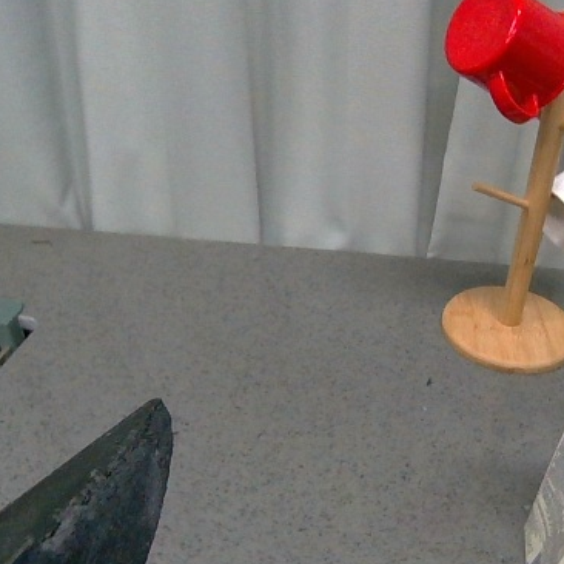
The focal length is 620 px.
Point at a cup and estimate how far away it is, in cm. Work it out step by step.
Pixel: (515, 47)
Endpoints: (476, 84), (547, 8)
Span in the image = √((547 − 476)² + (84 − 8)²) = 104 px
Actual span ≈ 6.6 cm
Depth = focal length × actual span / span in the image = 620 × 6.6 / 104 = 39.3 cm
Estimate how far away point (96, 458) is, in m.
0.081
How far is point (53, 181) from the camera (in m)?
0.708
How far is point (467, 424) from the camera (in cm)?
49.7
